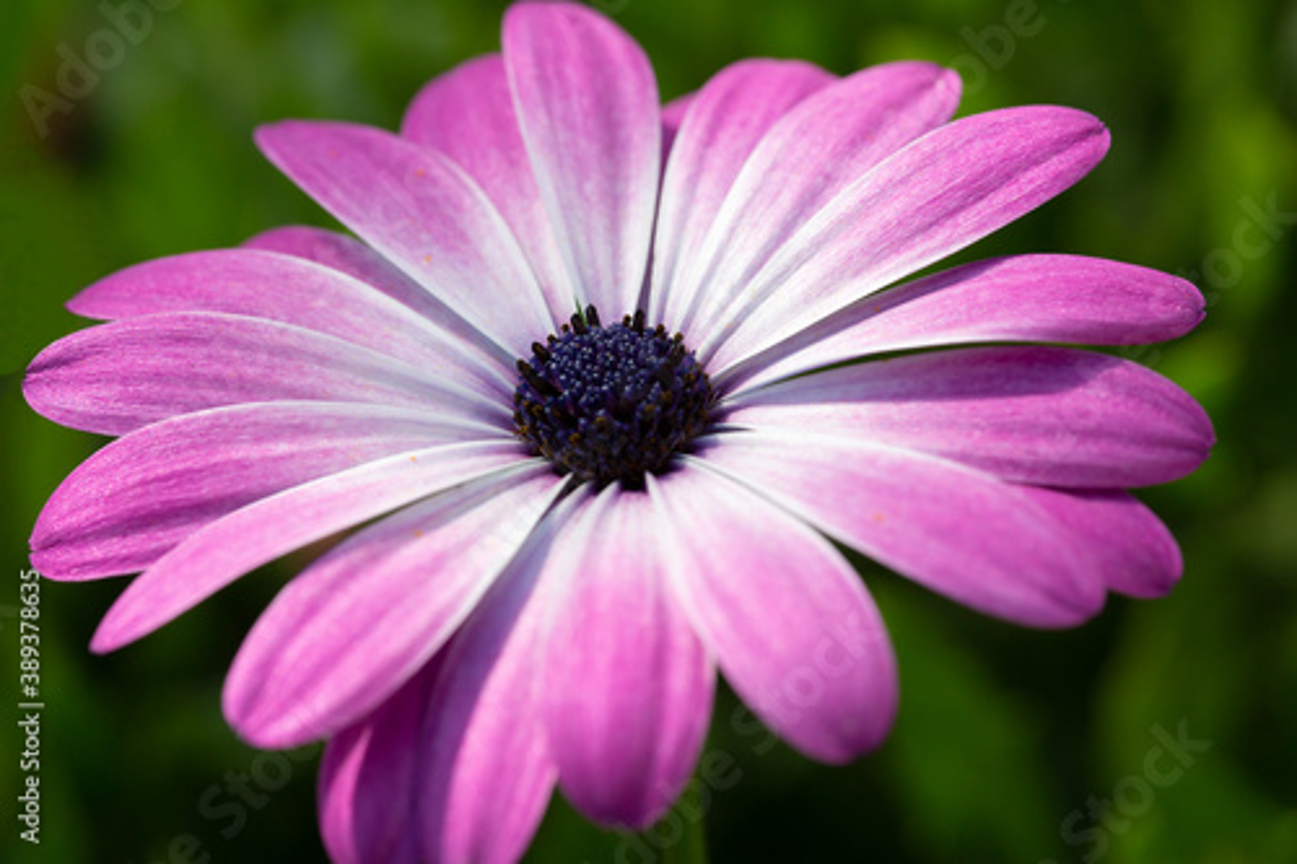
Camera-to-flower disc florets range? approximately 13.0 cm
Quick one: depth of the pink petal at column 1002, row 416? approximately 11.4 cm
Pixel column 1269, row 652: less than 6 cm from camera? nope
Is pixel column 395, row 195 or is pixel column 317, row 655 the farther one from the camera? pixel column 395, row 195
